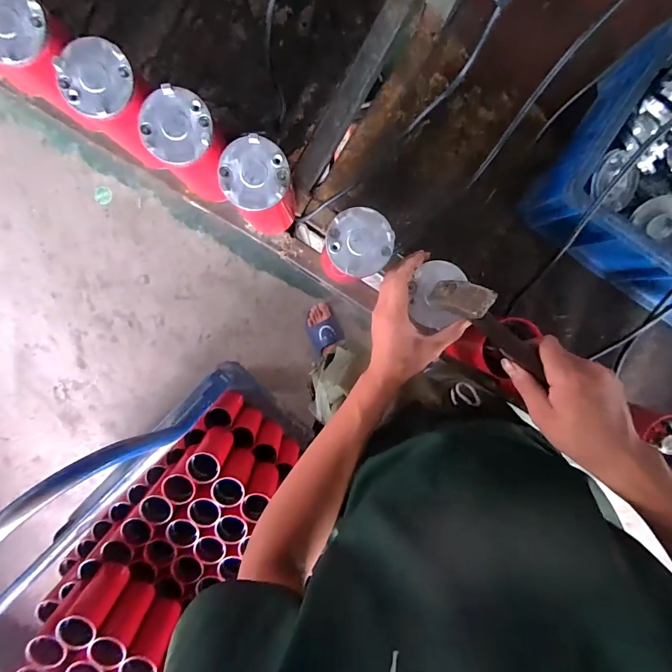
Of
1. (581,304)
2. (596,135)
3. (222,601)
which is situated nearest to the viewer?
(222,601)

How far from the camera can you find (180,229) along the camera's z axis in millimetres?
1341

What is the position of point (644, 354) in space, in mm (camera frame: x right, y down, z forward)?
(515, 31, 618)

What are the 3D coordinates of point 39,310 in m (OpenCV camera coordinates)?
(-1.089, -0.095, 1.359)

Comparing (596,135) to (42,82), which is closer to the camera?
(42,82)

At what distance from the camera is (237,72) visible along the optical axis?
0.544 meters

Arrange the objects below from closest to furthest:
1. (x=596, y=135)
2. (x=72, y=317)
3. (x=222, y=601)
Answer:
(x=222, y=601) → (x=596, y=135) → (x=72, y=317)

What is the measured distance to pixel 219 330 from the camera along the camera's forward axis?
1.435m

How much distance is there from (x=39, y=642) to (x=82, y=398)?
0.803 metres

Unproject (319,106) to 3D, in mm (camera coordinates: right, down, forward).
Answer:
(-25, -339, 546)

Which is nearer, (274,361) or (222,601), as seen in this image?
(222,601)

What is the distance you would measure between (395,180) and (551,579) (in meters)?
0.520

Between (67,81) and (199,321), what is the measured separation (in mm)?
1096

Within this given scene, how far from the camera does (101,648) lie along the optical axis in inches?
31.38

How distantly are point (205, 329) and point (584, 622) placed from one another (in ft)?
4.533

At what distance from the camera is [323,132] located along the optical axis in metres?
0.553

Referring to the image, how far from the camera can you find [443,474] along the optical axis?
14.40 inches

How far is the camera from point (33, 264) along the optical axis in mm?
1324

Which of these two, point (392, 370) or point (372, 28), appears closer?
point (392, 370)

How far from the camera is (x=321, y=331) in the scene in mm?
1374

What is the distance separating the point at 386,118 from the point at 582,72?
0.304 m

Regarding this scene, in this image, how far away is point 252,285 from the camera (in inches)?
54.34

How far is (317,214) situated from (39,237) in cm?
130.9
